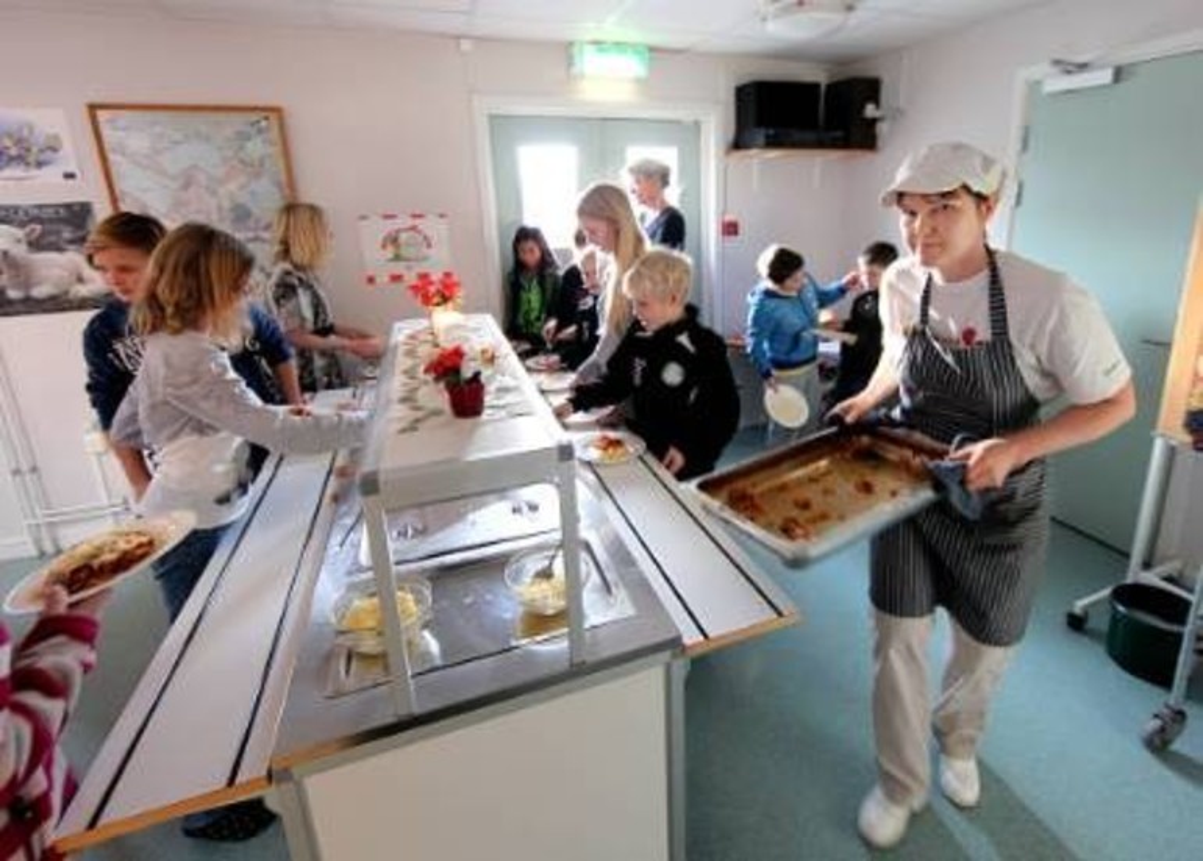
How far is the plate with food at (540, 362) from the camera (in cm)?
307.0
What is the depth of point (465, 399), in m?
1.06
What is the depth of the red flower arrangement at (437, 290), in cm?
201.2
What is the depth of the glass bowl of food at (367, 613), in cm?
110.2
